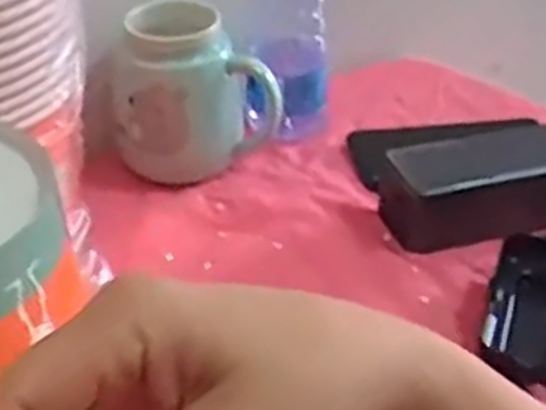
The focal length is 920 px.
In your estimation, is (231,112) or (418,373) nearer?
(418,373)

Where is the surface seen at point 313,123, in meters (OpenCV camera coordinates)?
(0.032, -0.064, 0.722)

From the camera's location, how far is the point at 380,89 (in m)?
0.770

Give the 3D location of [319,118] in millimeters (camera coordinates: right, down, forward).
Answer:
(36, -68, 724)

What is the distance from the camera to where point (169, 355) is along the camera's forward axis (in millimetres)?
232

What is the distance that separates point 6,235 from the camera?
36.2 centimetres

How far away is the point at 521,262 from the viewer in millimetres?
571

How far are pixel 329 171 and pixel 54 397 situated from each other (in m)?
0.471

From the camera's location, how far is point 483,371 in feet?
0.952

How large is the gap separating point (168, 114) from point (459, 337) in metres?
0.247

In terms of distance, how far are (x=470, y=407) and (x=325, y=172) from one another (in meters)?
0.412

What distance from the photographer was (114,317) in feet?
0.757

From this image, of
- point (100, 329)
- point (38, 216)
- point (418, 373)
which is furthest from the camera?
point (38, 216)

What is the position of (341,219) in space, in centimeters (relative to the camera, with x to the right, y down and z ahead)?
(4.6, 0.9, 62.8)

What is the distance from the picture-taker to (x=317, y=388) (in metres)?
0.242

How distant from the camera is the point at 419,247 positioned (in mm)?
603

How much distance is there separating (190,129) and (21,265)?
300mm

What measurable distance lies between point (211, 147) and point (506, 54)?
56.3 cm

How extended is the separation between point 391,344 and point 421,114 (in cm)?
50.9

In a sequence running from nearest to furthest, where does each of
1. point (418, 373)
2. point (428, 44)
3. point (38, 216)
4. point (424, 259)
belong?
1. point (418, 373)
2. point (38, 216)
3. point (424, 259)
4. point (428, 44)

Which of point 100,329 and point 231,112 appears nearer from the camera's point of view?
point 100,329

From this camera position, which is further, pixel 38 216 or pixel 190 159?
pixel 190 159

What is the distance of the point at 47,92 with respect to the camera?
0.474m
